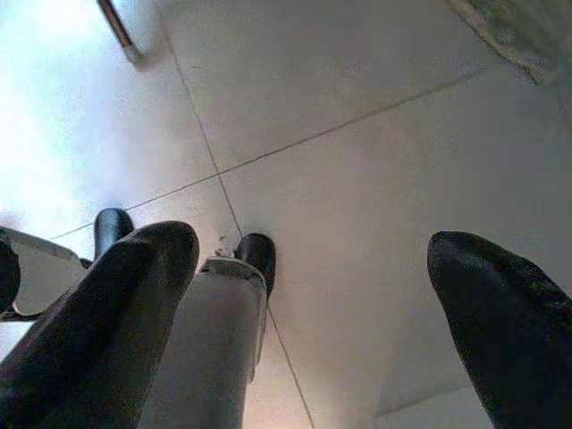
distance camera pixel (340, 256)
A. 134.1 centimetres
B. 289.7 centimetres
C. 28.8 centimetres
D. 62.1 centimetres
D
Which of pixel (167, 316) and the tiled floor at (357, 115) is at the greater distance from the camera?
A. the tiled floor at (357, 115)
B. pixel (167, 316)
A
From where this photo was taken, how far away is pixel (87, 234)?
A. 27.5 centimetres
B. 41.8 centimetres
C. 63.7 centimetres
C
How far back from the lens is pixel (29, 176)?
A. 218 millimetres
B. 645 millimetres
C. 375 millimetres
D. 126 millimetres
B
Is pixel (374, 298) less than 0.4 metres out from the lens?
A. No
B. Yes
A
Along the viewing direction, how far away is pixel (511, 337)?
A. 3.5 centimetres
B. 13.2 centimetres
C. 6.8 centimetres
C
